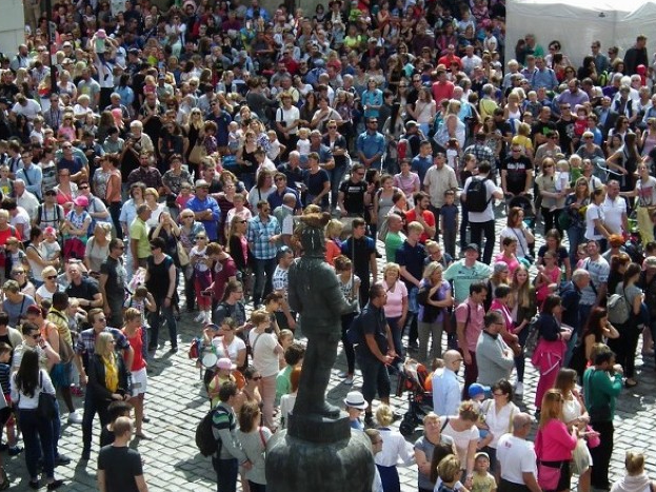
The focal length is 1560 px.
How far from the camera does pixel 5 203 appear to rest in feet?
58.0

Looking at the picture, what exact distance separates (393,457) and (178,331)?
5.94 meters

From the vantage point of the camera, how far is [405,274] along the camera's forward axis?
52.2ft

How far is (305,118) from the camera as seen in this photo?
2360cm

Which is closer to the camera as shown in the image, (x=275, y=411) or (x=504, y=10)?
(x=275, y=411)

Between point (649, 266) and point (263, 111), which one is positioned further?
point (263, 111)

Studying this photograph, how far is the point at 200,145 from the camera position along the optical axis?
2064cm

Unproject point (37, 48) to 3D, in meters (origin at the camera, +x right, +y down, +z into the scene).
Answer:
(-4.94, -3.35, 26.40)

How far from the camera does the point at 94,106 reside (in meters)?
24.2

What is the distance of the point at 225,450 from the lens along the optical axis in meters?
12.0

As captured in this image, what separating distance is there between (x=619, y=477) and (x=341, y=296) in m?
8.51

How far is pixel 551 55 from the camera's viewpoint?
26726 mm

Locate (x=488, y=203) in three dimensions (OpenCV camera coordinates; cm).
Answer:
(188, -50, 1835)

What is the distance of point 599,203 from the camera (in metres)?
17.7

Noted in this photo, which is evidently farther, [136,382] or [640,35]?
[640,35]

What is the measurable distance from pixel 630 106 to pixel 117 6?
9934mm

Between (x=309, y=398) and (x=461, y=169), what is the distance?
52.3 feet

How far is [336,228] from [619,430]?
3745 millimetres

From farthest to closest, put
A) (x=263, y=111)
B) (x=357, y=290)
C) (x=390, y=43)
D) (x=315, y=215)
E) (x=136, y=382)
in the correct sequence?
(x=390, y=43) → (x=263, y=111) → (x=357, y=290) → (x=136, y=382) → (x=315, y=215)

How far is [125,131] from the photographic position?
21650mm

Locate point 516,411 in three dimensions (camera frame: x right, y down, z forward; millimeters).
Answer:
(1452, 1274, 12021)

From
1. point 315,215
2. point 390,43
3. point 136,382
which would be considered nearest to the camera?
point 315,215

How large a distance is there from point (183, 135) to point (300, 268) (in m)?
15.9
